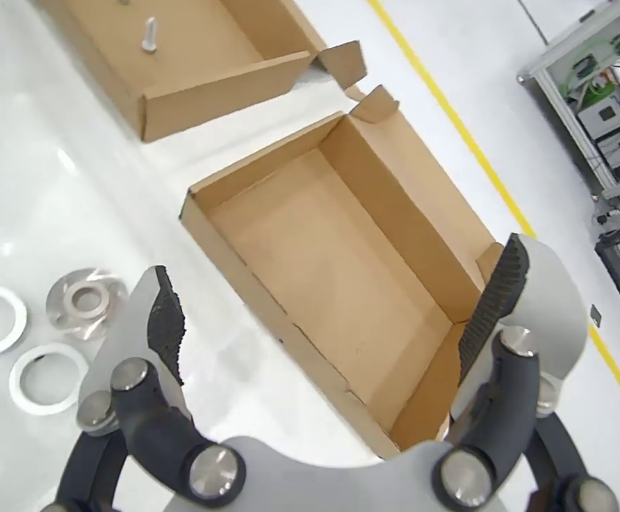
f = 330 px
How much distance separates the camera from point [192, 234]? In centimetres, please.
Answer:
32.5 cm.
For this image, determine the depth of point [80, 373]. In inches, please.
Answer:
Roughly 10.3 in.
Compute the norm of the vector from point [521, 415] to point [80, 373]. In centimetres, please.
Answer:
Estimated: 29.7 cm.
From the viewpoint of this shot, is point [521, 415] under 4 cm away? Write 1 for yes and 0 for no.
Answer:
0
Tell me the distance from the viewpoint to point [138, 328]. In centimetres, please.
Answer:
Depth: 10.0 cm.
